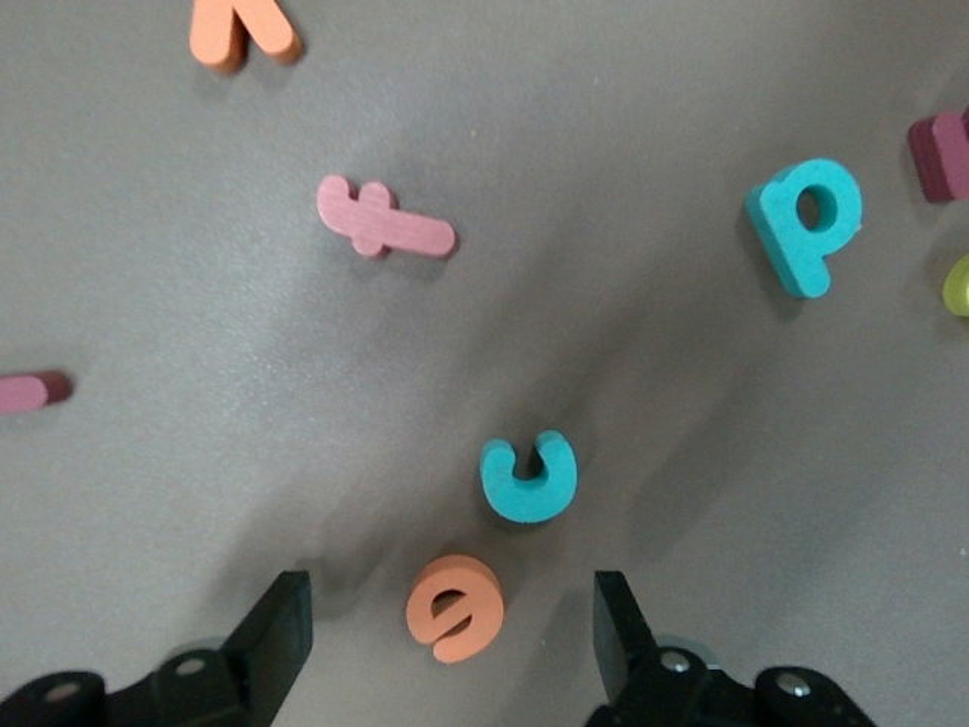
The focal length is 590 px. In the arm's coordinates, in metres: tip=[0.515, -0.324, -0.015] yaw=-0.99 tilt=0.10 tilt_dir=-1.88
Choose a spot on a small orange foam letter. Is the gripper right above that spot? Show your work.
Small orange foam letter: pixel (217, 38)
Spot straight below the gripper: (452, 592)
Offset right in the picture ≈ -0.049 m
Offset up in the picture ≈ 0.141 m
Picture right, in the arm's axes = (cos(yaw), sin(yaw)) = (cos(-0.99), sin(-0.99)) = (0.549, -0.836)
Picture up, in the arm's axes = (-sin(yaw), cos(yaw)) = (0.836, 0.549)
Move = offset right × picture right + offset up × picture up = -0.049 × (0.549, -0.836) + 0.141 × (0.836, 0.549) = (0.091, 0.118) m
Goal = tip + move = (0.515, -0.324) + (0.091, 0.118) = (0.606, -0.206) m
Distance to move = √(0.091² + 0.118²) = 0.149 m
Lined up (within 0.02 m)? 0.149 ≥ 0.02, so no
